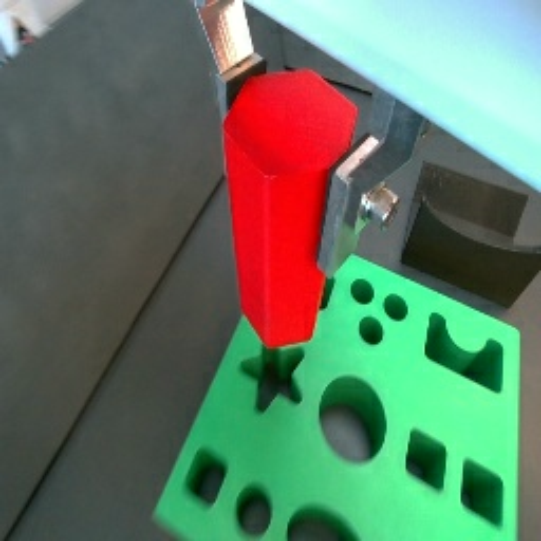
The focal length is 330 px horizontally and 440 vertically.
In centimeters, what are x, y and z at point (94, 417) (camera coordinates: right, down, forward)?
(-16.1, 10.3, 31.2)

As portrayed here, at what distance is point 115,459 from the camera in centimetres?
29.4

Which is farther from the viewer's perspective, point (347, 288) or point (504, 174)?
point (504, 174)

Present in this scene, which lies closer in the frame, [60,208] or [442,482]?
[442,482]

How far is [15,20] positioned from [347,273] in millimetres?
468

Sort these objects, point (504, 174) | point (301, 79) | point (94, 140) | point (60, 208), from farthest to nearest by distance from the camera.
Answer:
point (504, 174)
point (94, 140)
point (60, 208)
point (301, 79)

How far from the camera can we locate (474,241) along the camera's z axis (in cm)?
32.2

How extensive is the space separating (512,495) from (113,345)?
0.350 m

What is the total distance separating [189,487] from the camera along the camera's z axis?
0.813 ft

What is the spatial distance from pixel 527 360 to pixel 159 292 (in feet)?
1.266

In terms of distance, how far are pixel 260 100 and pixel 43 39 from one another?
290 mm

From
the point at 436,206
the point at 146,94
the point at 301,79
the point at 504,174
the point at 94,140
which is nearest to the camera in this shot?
the point at 301,79

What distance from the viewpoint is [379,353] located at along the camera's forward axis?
0.922 feet

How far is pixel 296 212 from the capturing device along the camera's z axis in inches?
4.74

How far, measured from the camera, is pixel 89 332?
1.040 ft

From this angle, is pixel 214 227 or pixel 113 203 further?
pixel 214 227

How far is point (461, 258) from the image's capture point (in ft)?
1.119

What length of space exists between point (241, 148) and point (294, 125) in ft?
0.068

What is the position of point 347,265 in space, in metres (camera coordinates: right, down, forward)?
(0.082, -0.006, 0.324)

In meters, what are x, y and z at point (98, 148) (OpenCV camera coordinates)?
(-0.168, -0.094, 0.332)

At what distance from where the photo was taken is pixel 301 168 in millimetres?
110

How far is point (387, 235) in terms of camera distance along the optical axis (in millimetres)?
404

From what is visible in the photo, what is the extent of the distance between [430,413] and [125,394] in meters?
0.273
